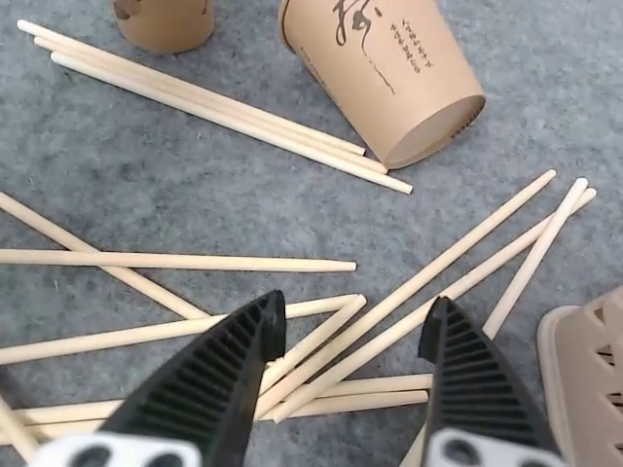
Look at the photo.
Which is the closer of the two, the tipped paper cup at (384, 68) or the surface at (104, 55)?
The tipped paper cup at (384, 68) sits closer.
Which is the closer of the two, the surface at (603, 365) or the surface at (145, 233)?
The surface at (603, 365) sits closer.
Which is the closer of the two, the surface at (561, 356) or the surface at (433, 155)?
The surface at (561, 356) sits closer.
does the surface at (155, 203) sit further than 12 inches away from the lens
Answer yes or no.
No
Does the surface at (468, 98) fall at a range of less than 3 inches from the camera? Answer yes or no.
No
